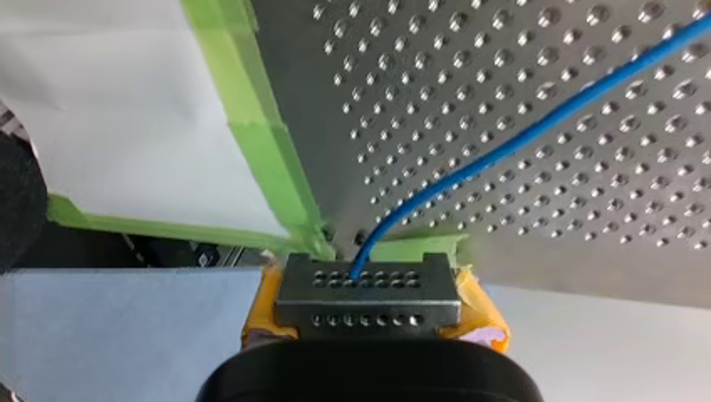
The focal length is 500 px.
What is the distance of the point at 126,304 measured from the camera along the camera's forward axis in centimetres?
50.0

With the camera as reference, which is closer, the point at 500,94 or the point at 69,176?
the point at 500,94

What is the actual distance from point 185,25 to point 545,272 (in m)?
0.287

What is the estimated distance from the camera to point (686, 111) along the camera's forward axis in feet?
0.792

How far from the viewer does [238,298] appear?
0.475m

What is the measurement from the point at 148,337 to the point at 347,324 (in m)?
0.480

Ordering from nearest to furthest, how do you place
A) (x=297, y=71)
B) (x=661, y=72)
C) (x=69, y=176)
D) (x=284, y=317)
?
1. (x=284, y=317)
2. (x=661, y=72)
3. (x=297, y=71)
4. (x=69, y=176)

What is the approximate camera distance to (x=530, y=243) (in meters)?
0.345

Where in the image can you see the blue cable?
[537, 126]

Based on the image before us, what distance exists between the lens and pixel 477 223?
1.133 feet

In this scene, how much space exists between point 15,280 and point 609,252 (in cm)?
53.2

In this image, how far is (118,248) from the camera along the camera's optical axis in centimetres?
83.1

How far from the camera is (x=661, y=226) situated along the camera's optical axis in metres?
0.300

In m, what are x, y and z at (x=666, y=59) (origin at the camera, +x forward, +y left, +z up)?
(0.226, -0.138, 0.070)

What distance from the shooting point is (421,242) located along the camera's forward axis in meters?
0.375

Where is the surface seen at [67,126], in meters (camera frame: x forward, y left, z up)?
(0.417, 0.238, 0.073)

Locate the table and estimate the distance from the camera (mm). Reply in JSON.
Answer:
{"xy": [420, 67], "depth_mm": 267}

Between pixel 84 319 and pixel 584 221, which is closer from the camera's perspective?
pixel 584 221

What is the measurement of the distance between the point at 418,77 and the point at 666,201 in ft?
0.512
